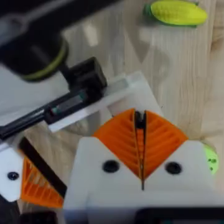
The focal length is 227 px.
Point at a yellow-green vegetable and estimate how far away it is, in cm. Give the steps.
Location: (176, 12)
Edge pixels: (142, 11), (206, 14)
Size in pixels = √((206 − 142)² + (14 − 11)²) = 64 px
True size ≈ 8.9 cm
Distance = focal length × true size ÷ size in pixels = 227 × 8.9 ÷ 64 = 31.6 cm
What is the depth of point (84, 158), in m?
0.143
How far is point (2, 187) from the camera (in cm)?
20.9
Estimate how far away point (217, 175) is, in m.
0.465
